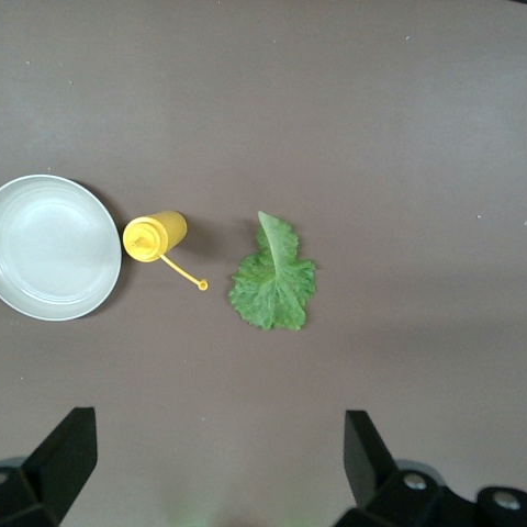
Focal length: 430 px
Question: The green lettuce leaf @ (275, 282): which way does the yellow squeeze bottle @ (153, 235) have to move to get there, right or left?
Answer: right

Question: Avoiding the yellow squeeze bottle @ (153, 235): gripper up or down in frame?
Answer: down

